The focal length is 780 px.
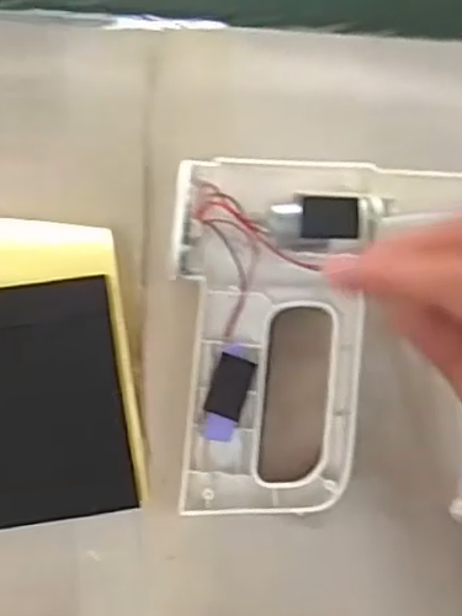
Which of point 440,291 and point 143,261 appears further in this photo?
point 143,261

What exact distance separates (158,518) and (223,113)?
22.5 cm

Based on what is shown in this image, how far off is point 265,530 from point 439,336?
186mm

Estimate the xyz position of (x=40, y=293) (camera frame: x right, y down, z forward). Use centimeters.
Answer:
(-9.5, -0.7, 39.1)

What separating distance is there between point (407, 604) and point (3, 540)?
0.708 feet

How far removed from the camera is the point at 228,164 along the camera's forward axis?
0.42 meters

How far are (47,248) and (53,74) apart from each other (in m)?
0.11

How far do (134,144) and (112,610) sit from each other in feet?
0.82

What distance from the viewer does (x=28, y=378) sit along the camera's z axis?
1.293 ft

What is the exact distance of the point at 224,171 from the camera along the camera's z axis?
1.388 feet

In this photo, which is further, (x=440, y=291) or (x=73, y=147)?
(x=73, y=147)

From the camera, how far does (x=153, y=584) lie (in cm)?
40.4

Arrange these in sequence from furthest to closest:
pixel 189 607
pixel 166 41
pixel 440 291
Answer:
pixel 166 41 → pixel 189 607 → pixel 440 291

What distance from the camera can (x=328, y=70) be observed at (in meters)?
0.45

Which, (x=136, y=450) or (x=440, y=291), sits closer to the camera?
(x=440, y=291)

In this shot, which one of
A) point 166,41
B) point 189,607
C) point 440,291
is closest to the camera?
point 440,291

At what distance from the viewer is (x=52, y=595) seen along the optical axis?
0.40 metres

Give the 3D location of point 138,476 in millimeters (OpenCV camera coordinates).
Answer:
(-48, 88, 405)

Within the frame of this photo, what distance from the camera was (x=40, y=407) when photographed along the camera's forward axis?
39.6 cm

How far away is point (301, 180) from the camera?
42.2 centimetres

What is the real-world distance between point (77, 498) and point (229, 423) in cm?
8.9

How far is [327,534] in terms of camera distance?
41.8cm

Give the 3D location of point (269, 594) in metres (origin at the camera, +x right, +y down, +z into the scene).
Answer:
(0.020, 0.152, 0.409)
